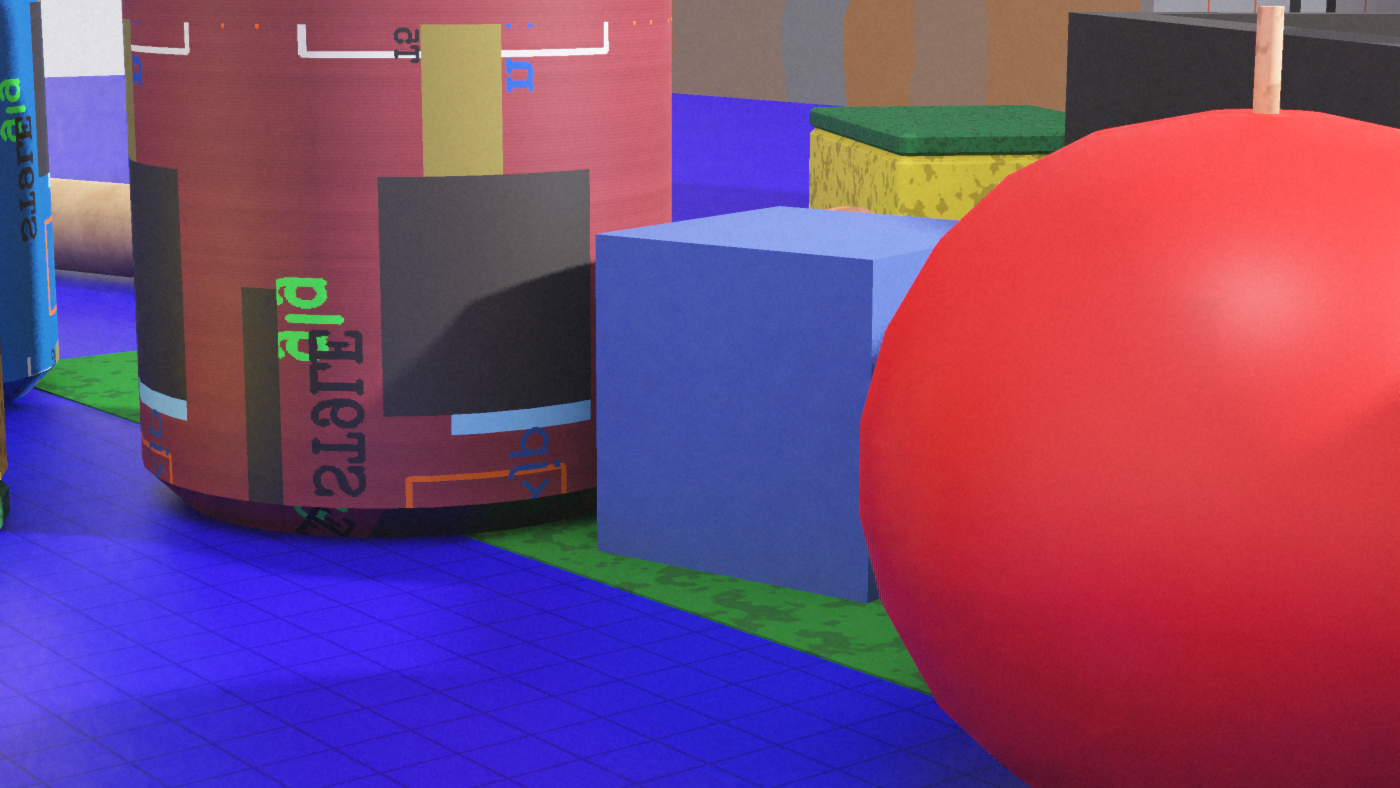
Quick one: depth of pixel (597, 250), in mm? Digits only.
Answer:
327
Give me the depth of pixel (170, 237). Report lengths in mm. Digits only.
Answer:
342
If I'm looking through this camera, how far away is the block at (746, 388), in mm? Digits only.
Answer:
315
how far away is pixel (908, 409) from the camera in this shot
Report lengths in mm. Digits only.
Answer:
213
